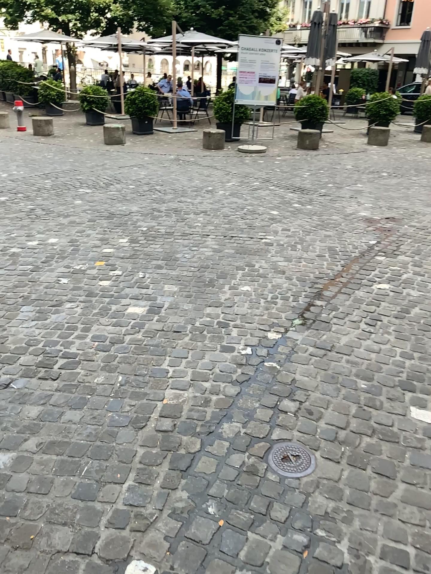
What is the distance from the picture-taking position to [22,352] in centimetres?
281

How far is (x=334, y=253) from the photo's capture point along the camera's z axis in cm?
448

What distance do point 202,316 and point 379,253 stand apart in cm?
209

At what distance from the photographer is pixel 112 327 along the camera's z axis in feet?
10.1

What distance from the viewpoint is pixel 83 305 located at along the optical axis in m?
3.40

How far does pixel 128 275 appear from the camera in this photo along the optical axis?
3.92 meters

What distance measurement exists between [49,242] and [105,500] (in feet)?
11.0

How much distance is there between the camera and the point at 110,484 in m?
1.87

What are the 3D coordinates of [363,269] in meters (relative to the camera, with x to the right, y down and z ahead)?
(1.29, -0.10, 4.15)

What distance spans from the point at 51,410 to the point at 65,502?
0.60 metres

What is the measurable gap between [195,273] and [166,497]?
92.4 inches

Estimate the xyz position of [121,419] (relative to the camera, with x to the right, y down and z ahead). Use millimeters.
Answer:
(-438, 651, 2242)

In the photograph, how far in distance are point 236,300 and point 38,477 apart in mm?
1949

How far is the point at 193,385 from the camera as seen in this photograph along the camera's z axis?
252cm

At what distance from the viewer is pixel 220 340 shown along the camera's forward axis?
2.96 metres

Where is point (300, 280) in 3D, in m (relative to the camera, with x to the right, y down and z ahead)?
(0.71, 0.00, 3.92)

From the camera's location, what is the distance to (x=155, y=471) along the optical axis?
1942mm
